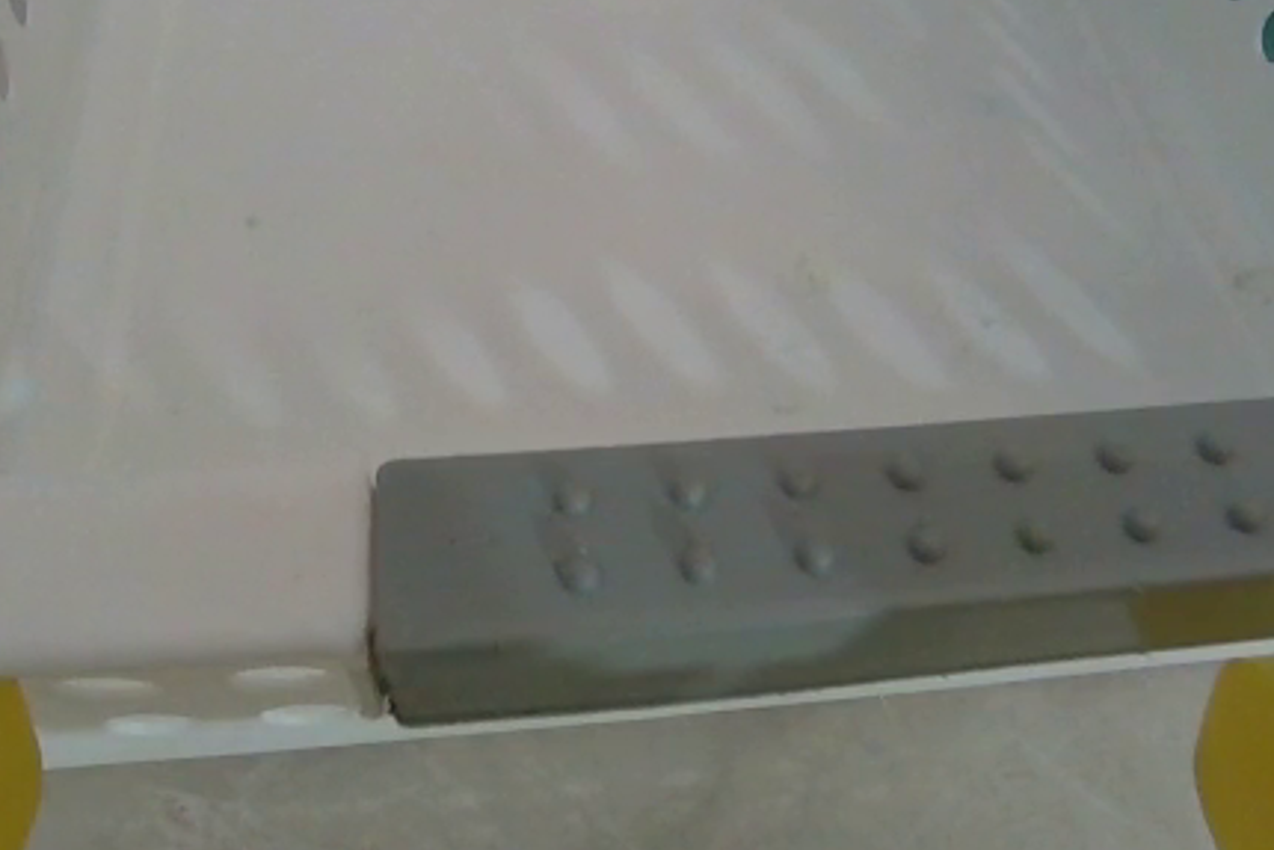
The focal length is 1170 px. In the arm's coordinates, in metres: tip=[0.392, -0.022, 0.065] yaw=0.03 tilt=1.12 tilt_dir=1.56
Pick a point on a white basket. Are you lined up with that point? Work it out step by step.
White basket: at (282, 34)
Spot straight below the gripper: (615, 728)
Error right in the image ~ -0.051 m
Error up in the image ~ 0.126 m
Image right, in the arm's axes = (cos(yaw), sin(yaw)) = (cos(0.03), sin(0.03)) = (1.000, 0.030)
Image up, in the arm's axes = (-sin(yaw), cos(yaw)) = (-0.030, 1.000)
Move = error right * image right + error up * image up = -0.051 * (1.000, 0.030) + 0.126 * (-0.030, 1.000) = (-0.055, 0.124) m
Goal = tip + move = (0.392, -0.022) + (-0.055, 0.124) = (0.337, 0.102) m
Length of the move = sqrt((-0.055)**2 + 0.124**2) = 0.136 m
Lined up (within 0.02 m)? 0.136 >= 0.02, so no
